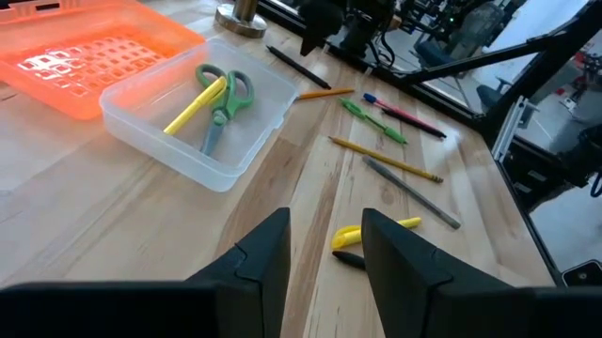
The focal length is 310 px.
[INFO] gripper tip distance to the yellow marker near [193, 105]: 26 centimeters.
